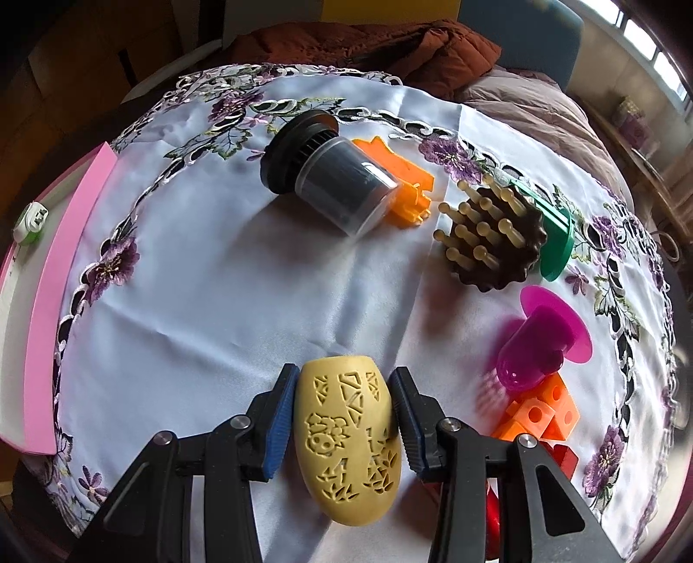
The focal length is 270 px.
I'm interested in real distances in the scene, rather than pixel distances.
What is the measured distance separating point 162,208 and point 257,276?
10.1cm

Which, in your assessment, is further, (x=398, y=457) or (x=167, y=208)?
(x=167, y=208)

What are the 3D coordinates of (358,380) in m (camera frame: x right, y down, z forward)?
(0.005, 0.030, 0.100)

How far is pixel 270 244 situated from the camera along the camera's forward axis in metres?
0.145

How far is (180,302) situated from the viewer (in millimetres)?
128

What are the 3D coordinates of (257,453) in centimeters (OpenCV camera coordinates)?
(-2.6, 4.4, 6.6)

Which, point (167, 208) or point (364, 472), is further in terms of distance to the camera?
point (167, 208)

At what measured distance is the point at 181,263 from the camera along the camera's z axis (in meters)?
0.136

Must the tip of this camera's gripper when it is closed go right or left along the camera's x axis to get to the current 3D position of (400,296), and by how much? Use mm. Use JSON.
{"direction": "right", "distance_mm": 28}

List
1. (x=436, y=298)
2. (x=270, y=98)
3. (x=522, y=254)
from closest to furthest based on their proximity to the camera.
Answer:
(x=522, y=254) < (x=436, y=298) < (x=270, y=98)

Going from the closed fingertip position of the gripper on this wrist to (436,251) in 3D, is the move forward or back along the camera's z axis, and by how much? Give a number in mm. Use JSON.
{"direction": "forward", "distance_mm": 21}

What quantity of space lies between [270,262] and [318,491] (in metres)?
0.114

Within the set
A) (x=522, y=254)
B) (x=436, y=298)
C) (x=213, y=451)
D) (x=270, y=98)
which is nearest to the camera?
(x=213, y=451)

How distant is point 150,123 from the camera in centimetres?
20.9

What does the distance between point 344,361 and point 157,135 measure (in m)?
0.303

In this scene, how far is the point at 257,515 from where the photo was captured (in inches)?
3.58

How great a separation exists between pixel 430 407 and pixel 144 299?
15.9cm

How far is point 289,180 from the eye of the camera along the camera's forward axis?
12.9 cm

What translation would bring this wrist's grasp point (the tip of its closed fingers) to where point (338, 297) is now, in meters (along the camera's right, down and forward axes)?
(-0.005, -0.039, 0.007)

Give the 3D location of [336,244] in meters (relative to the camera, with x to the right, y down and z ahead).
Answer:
(-0.005, -0.033, 0.148)

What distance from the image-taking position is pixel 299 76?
23.6 cm

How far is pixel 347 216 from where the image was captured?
129 millimetres

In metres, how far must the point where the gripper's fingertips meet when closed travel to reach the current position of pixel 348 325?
0.026

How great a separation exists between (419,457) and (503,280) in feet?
0.306

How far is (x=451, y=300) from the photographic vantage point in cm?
14.0

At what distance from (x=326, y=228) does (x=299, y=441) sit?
114 millimetres

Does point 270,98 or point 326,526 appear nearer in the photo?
point 326,526
